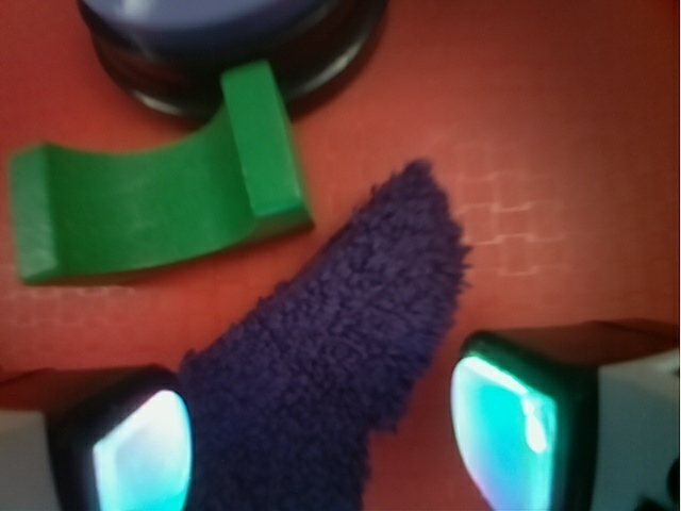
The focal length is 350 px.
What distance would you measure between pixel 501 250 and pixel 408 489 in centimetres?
6.4

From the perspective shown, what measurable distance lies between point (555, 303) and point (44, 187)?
4.74 inches

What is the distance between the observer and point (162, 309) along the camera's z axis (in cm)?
9.0

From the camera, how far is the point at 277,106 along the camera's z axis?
67 mm

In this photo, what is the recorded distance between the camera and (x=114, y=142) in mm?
96

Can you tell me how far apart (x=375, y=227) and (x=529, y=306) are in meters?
0.045

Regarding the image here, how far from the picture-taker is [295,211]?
0.068 metres

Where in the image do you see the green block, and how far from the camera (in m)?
[149,192], 0.083 m

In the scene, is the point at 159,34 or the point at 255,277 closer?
the point at 159,34

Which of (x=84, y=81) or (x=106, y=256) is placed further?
(x=84, y=81)

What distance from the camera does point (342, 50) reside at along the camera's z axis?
0.084 m

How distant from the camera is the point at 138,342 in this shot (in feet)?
0.292

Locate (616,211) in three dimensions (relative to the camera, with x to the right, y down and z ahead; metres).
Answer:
(0.080, -0.013, 0.089)

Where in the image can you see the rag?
[341,331]

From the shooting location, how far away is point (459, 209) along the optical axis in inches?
3.55

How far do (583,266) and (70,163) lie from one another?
12.6 cm

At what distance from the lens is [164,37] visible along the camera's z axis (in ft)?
0.230

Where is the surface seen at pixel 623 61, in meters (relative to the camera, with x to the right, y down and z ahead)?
(0.091, -0.061, 0.094)
